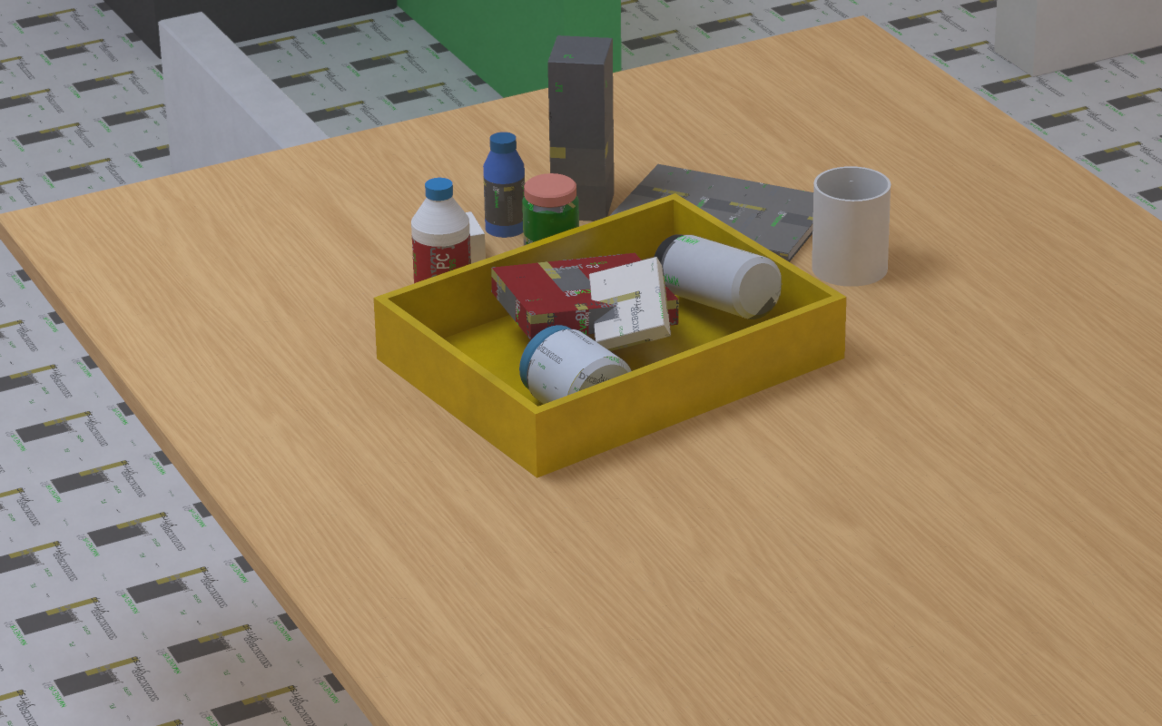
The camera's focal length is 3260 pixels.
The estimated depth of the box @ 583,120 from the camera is 3.70 meters.
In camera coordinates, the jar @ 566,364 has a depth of 3.32 meters.
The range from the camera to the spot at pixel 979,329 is 3.53 meters.
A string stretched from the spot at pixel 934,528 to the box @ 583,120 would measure 0.75 meters.
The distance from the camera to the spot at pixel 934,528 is 3.19 meters.
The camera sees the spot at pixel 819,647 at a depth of 3.02 meters.
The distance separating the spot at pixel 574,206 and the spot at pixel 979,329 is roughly 0.46 meters.
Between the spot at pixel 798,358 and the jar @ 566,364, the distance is 0.27 meters.
